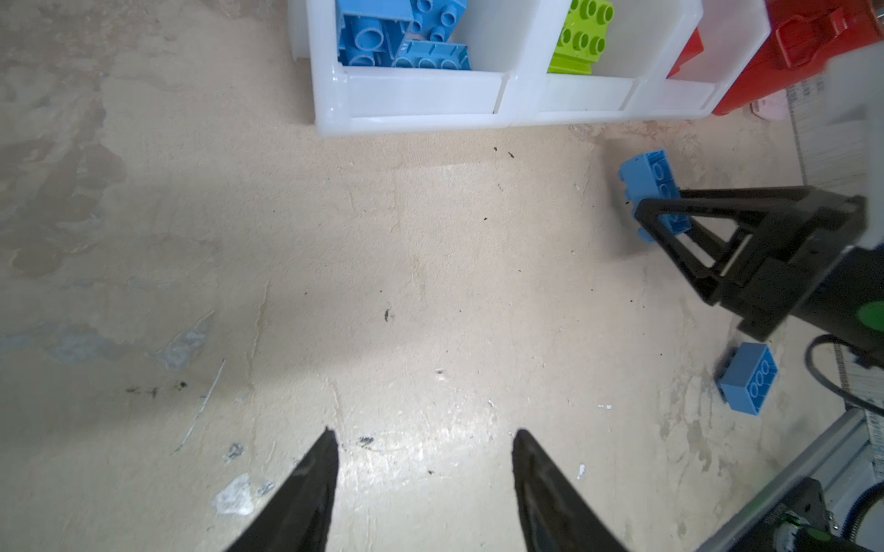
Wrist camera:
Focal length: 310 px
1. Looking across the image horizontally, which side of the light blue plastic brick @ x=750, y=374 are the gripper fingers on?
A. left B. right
A
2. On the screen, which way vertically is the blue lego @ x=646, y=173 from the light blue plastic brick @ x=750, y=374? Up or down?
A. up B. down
A
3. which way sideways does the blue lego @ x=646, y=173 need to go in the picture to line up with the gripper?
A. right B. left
B
